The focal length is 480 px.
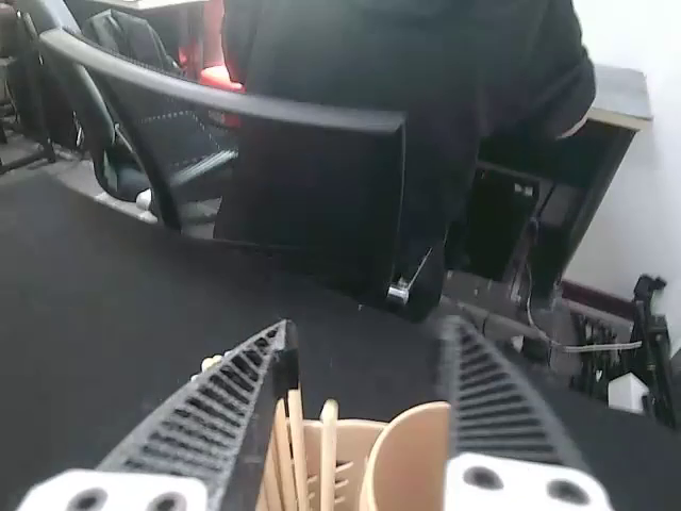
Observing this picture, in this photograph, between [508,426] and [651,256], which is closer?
[508,426]

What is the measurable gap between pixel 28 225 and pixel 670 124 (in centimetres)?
150.6

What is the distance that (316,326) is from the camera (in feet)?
1.542

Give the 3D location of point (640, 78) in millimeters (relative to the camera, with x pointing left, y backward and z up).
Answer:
(-809, -1280, 451)

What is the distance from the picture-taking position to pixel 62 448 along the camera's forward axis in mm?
350

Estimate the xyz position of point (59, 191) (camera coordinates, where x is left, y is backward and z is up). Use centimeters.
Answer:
(34.4, -60.8, 7.2)

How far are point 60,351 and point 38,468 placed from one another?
10.9cm

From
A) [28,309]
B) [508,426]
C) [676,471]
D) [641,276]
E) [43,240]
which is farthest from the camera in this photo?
[641,276]

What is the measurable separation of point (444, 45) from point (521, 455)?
17.99 inches

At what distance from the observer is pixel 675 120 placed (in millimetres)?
1301

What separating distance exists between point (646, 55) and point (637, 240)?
532mm

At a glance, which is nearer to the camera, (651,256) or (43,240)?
(43,240)

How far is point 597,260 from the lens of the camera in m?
1.593

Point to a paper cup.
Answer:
(410, 458)

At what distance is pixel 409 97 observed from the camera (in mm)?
493

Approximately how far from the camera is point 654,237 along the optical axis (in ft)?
4.718

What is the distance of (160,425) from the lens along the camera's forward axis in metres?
0.088

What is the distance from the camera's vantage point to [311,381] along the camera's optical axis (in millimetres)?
420
